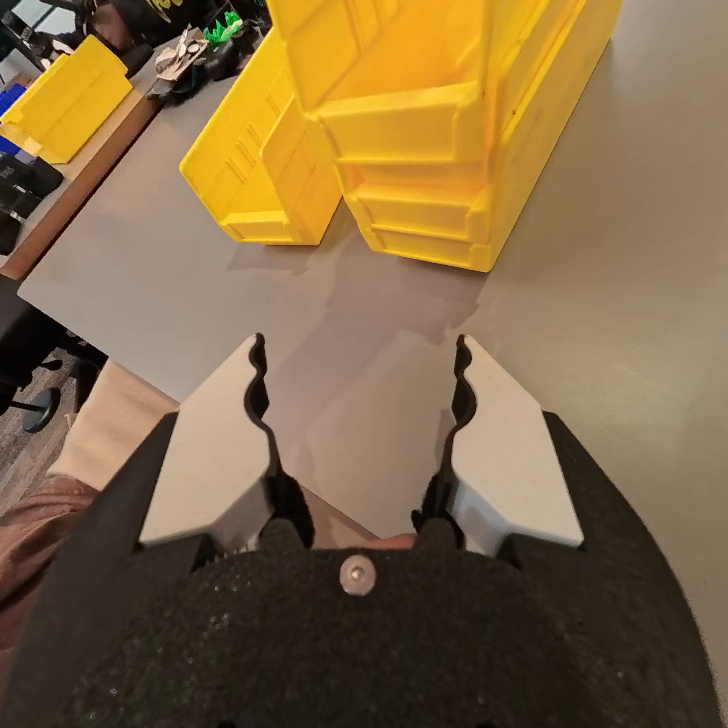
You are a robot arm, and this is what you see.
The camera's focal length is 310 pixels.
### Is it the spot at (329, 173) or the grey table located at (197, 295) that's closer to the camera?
The spot at (329, 173).

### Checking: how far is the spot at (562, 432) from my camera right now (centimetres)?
8.1cm.

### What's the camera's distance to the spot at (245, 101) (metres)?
0.306m.

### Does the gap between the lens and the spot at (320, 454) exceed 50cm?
No.

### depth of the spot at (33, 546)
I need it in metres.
0.278m.

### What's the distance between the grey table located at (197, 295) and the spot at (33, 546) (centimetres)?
28.2cm.

